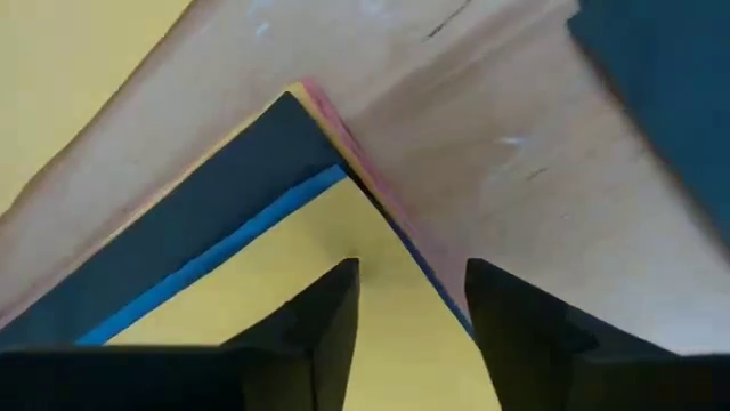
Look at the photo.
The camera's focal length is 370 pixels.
**Question:** Could you tell me the side and height adjustment to line the gripper up with the top yellow sheet located at x=376, y=228 in mm?
**Answer:** left 7 millimetres; up 11 millimetres

**Question:** how far do I still have to push forward to be even with the top yellow sheet located at x=376, y=228
Give it in mm.
**Answer:** 8 millimetres

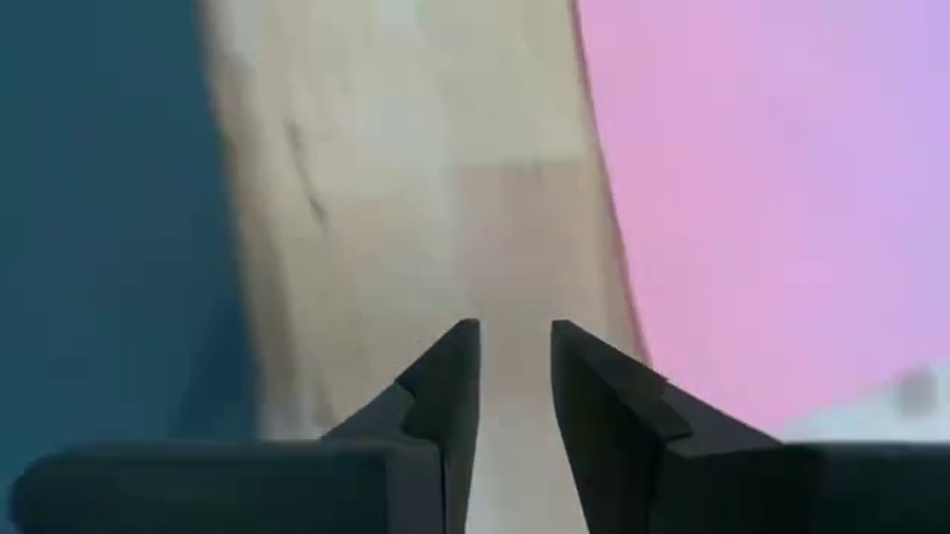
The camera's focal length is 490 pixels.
**Question:** Could you tell me the side and height adjustment to line the gripper up with the dark sheet located at x=89, y=223 in mm?
**Answer:** left 97 millimetres; up 27 millimetres

**Question:** how far do I still have to push forward to be even with the dark sheet located at x=89, y=223
Give it in mm.
**Answer:** 9 millimetres

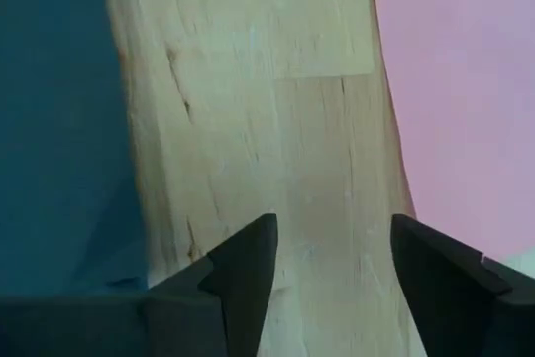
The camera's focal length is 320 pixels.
**Question:** Could you tell me the side and height adjustment to line the gripper up with the dark sheet located at x=51, y=139 in mm?
**Answer:** left 90 millimetres; up 32 millimetres

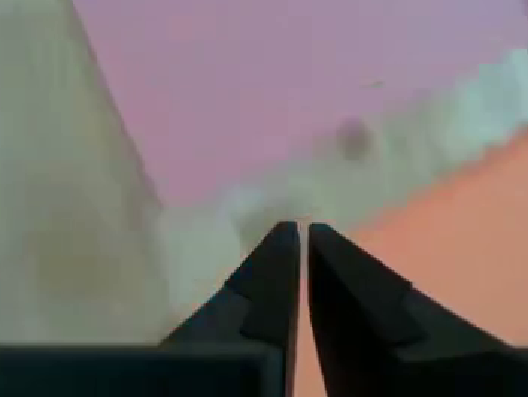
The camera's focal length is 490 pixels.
**Question:** Could you tell me the side and height adjustment to line the gripper up with the orange sheet located at x=488, y=255 in mm?
**Answer:** right 128 millimetres; down 99 millimetres

